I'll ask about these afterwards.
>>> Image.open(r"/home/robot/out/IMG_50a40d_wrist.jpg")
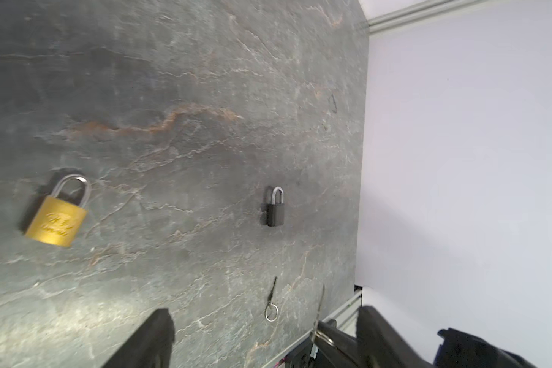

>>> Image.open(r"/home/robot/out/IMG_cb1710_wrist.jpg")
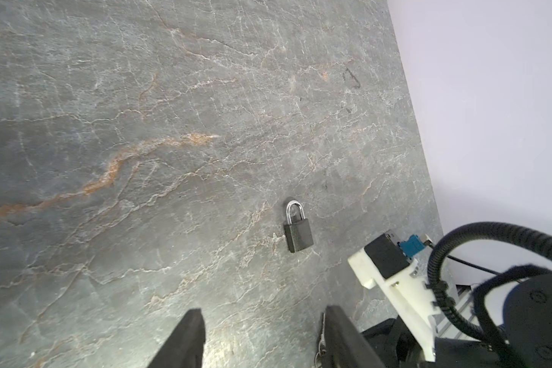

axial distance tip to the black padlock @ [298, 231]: 163mm.
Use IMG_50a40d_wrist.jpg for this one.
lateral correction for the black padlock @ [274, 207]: Right.
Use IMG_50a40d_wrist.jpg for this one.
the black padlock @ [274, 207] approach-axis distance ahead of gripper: 233mm.
